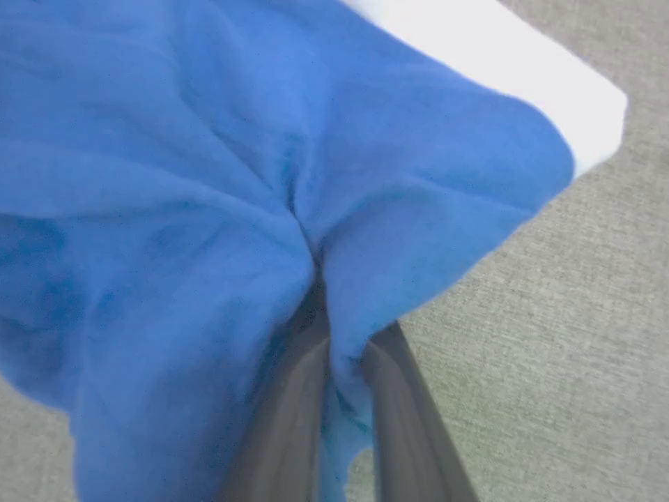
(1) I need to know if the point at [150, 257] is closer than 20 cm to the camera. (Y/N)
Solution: Y
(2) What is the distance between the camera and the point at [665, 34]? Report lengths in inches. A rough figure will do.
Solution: Close to 5 in.
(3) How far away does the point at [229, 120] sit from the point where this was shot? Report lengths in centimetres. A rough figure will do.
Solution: Maybe 12 cm.
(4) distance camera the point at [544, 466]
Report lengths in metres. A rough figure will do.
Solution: Somewhere near 0.11 m.
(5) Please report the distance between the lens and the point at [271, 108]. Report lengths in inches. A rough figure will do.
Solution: Somewhere near 5 in.
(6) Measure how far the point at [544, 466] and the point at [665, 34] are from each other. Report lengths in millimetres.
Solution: Around 166 mm, point to point.
